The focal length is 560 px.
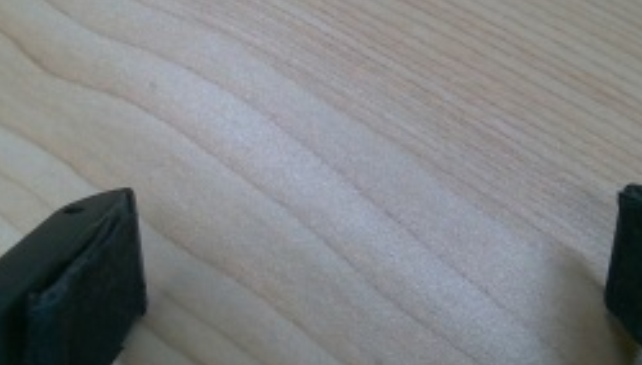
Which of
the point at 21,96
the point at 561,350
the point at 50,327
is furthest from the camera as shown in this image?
the point at 21,96

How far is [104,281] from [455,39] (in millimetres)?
94

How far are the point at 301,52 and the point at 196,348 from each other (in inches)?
2.69

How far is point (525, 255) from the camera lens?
4.14 inches

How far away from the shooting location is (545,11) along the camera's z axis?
134 mm

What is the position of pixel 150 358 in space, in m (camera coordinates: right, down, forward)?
(-0.029, 0.030, 0.097)

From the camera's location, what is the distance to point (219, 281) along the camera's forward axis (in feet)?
0.338

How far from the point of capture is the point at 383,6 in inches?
5.30

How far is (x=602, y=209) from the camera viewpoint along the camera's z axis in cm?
11.0

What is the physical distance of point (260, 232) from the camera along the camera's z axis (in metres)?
0.107

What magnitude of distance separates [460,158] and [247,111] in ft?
0.151

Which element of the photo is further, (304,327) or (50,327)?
(304,327)

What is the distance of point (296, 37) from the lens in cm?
13.0

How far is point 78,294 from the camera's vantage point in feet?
0.213

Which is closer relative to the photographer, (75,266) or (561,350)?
(75,266)

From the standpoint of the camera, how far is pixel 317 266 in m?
0.104

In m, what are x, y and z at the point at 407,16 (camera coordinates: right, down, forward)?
(0.021, -0.040, 0.133)

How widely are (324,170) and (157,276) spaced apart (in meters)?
0.038

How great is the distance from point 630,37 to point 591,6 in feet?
0.040

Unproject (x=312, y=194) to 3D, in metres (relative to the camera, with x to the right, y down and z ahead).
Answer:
(-0.002, 0.002, 0.111)

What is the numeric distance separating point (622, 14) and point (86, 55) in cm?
12.8

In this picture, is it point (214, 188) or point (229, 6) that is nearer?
point (214, 188)

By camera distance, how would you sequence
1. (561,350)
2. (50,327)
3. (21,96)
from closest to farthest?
(50,327) < (561,350) < (21,96)
